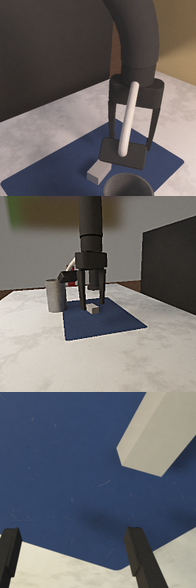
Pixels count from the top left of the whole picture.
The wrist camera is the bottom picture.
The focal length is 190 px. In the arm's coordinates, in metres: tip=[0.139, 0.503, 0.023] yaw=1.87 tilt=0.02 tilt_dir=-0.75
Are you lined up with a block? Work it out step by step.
Block: at (165, 428)
Where the gripper would land: (73, 489)
Gap right in the image ~ 0.047 m
Gap up in the image ~ 0.062 m
Image right, in the arm's axes = (cos(yaw), sin(yaw)) = (cos(1.87), sin(1.87)) = (-0.295, 0.956)
Image up, in the arm's axes = (-sin(yaw), cos(yaw)) = (-0.956, -0.295)
Move = gap right * image right + gap up * image up = 0.047 * (-0.295, 0.956) + 0.062 * (-0.956, -0.295) = (-0.073, 0.027) m
New position = tip + move = (0.139, 0.503) + (-0.073, 0.027) = (0.066, 0.530) m
Length of the move = sqrt((-0.073)**2 + 0.027**2) = 0.078 m
Lined up (within 0.02 m)? 0.078 >= 0.02, so no
